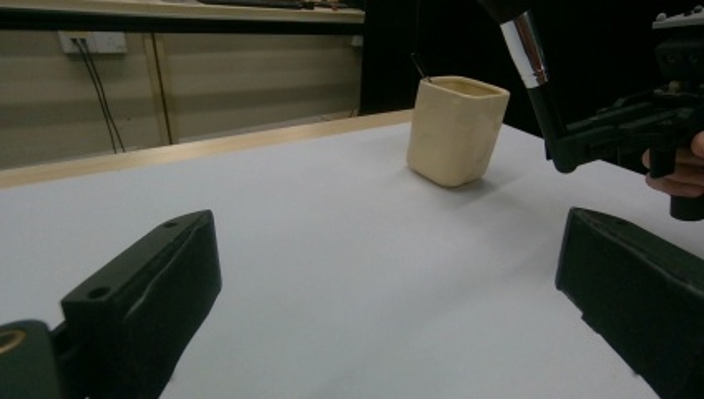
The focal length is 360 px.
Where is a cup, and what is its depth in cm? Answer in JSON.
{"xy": [457, 128], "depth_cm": 37.7}
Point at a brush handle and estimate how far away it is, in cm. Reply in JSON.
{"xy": [535, 75], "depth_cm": 25.4}
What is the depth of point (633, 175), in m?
0.51
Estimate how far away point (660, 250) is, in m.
0.07
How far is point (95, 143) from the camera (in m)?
1.29
